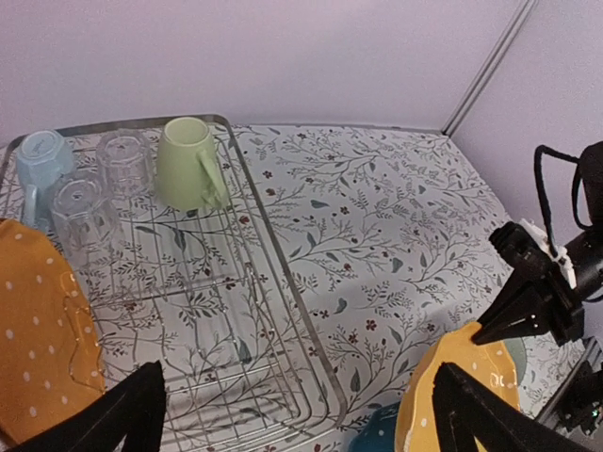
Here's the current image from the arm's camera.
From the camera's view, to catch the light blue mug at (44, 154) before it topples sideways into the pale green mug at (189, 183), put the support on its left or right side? right
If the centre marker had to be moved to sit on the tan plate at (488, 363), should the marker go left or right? right
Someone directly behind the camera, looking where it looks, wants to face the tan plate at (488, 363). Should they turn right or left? right
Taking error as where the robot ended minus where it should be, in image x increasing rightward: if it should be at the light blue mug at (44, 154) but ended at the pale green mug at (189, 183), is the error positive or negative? positive
